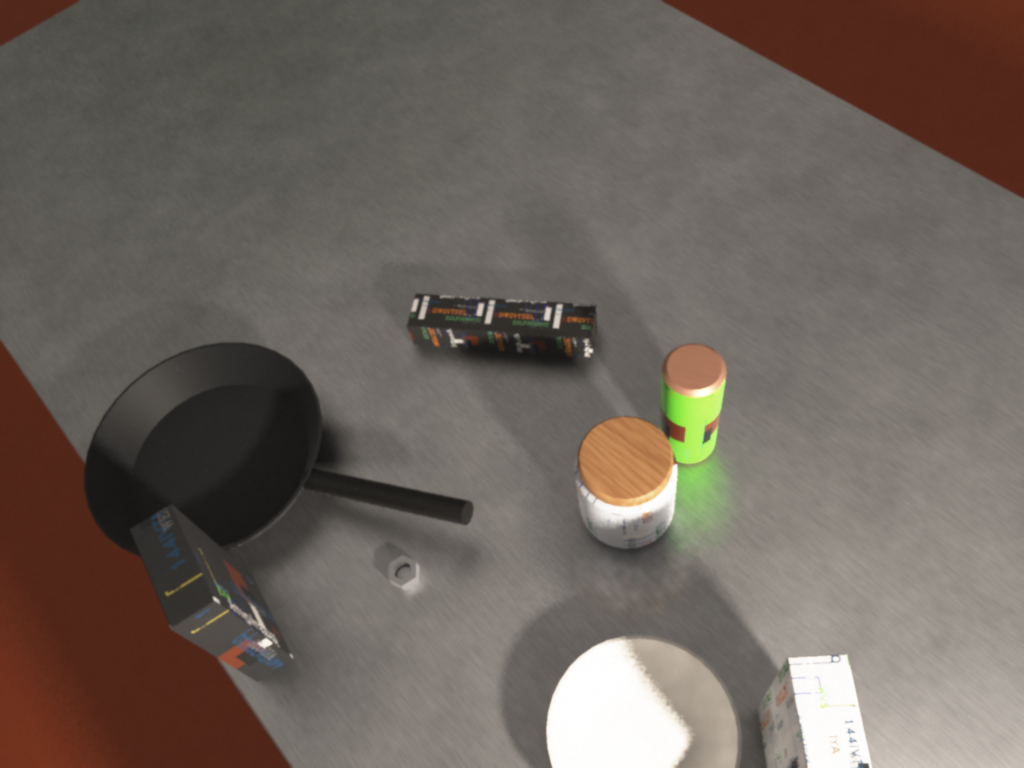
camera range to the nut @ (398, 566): 813 millimetres.
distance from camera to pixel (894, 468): 810 millimetres.
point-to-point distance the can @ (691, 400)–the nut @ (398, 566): 308 millimetres.
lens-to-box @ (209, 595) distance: 646 millimetres.
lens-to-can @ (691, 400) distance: 732 millimetres.
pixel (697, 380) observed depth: 730 millimetres.
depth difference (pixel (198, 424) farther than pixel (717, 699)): 223 millimetres.
